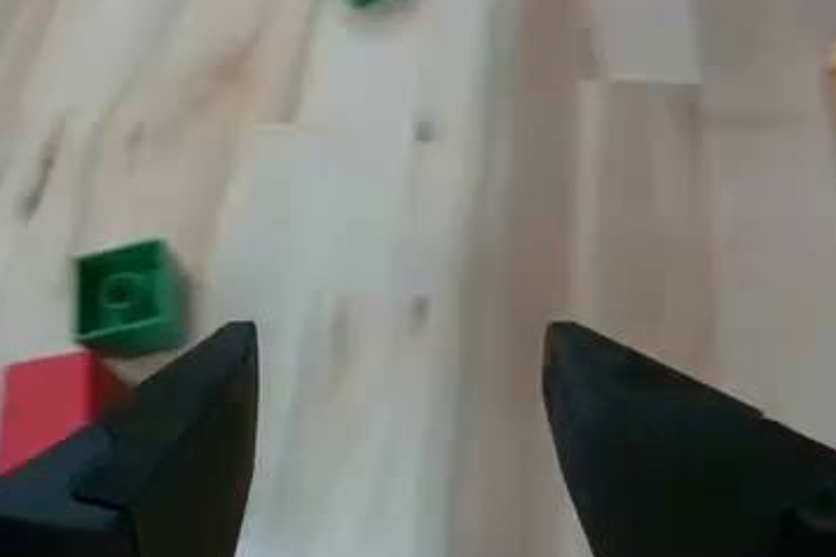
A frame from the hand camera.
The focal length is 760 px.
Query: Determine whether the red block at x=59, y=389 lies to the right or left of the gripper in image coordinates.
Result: Left
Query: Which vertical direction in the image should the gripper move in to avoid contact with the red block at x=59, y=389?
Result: Up
